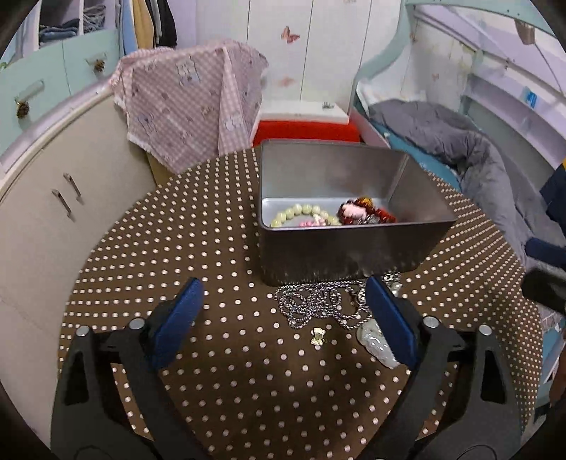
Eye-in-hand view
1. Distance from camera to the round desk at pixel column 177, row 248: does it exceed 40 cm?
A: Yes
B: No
B
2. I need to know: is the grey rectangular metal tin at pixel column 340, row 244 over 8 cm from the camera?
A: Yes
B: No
A
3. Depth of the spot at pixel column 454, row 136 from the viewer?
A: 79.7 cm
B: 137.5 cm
A
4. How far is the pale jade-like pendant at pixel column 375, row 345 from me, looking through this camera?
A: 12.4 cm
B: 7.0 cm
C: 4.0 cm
A
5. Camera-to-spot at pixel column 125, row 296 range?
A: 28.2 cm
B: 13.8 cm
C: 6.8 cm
B
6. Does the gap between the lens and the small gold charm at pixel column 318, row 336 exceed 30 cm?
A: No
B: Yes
A
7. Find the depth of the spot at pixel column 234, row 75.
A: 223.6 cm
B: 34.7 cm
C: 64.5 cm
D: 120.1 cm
C
